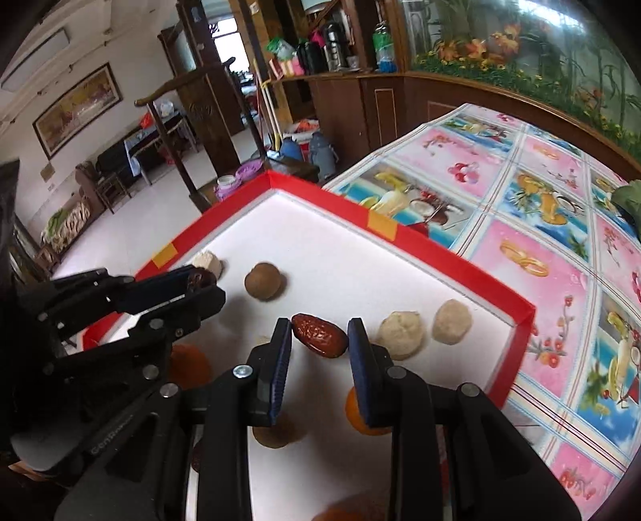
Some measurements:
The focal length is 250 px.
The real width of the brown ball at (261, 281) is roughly 22 millimetres.
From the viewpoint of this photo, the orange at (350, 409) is 97 millimetres away.
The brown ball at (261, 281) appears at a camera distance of 152 millimetres.
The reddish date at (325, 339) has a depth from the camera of 114 millimetres.
